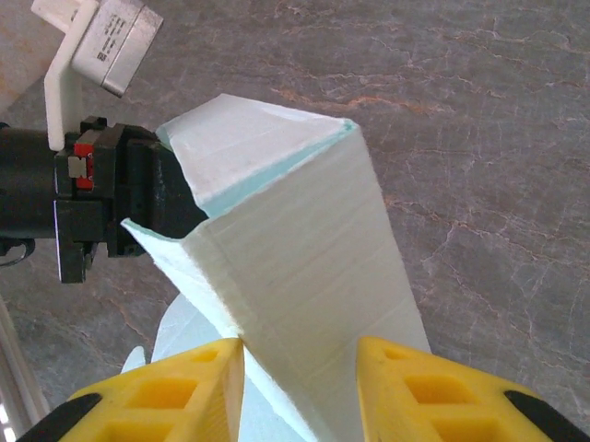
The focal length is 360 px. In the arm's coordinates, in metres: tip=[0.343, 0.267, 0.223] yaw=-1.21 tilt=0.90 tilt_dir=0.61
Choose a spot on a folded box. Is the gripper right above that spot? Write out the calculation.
Folded box: at (295, 267)
Spot straight below the gripper: (300, 353)
Error right in the picture ≈ 0.005 m
Error up in the picture ≈ 0.018 m
Picture right, in the arm's axes = (cos(yaw), sin(yaw)) = (cos(-1.21), sin(-1.21)) = (0.353, -0.936)
Picture up, in the arm's axes = (-sin(yaw), cos(yaw)) = (0.936, 0.353)
Move = error right · picture right + error up · picture up = 0.005 · (0.353, -0.936) + 0.018 · (0.936, 0.353) = (0.019, 0.002) m
Target = tip + move = (0.343, 0.267) + (0.019, 0.002) = (0.362, 0.269) m
Length of the move = √(0.019² + 0.002²) = 0.019 m
Lined up (within 0.02 m)? 0.019 < 0.02, so yes
